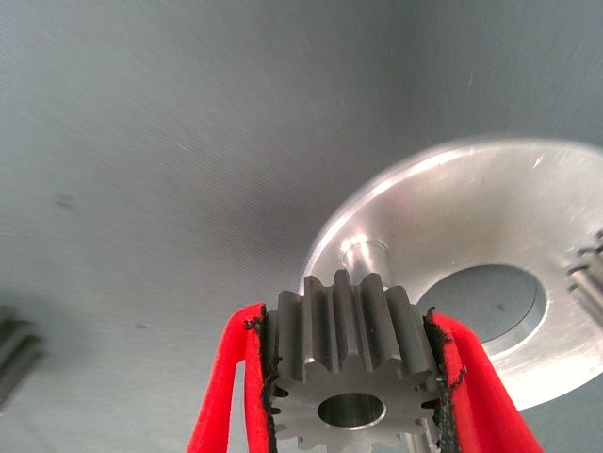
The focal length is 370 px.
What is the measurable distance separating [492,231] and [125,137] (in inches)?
4.77

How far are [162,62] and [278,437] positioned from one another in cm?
10.3

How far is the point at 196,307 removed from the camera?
14.8cm

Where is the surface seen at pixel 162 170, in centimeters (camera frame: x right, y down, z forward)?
(-4.7, -2.0, 11.8)

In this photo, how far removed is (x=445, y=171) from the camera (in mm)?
111

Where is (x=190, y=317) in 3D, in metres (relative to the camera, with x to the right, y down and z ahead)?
(-0.048, 0.035, 0.151)

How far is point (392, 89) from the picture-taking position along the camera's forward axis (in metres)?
0.105

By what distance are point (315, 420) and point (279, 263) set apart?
2.45 inches

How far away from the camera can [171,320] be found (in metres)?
0.152

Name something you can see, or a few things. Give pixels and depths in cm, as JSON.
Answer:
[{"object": "short bare metal post", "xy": [363, 255], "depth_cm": 12.0}]

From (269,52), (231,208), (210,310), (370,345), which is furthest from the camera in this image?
(210,310)

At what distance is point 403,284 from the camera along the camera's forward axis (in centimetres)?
13.4

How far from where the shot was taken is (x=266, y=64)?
0.333ft

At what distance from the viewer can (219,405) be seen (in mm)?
69

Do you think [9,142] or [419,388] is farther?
[9,142]

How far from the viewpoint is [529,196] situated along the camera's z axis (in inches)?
4.53

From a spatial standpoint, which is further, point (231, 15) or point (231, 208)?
point (231, 208)

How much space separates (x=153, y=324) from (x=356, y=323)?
4.23 inches
